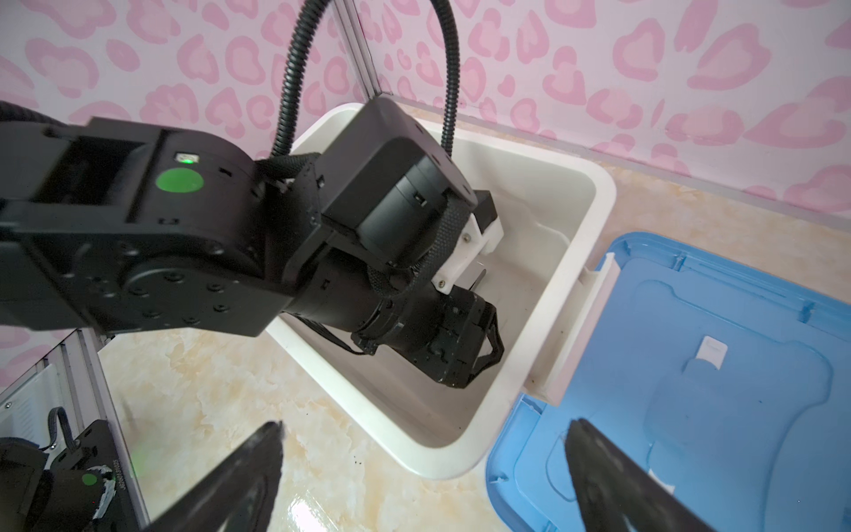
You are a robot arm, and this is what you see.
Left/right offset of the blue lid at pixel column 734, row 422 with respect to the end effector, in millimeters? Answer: right 275 mm
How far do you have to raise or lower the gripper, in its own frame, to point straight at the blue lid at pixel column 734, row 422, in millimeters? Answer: down 143 mm
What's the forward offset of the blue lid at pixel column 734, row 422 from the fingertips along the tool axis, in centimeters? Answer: approx. 11.1 cm
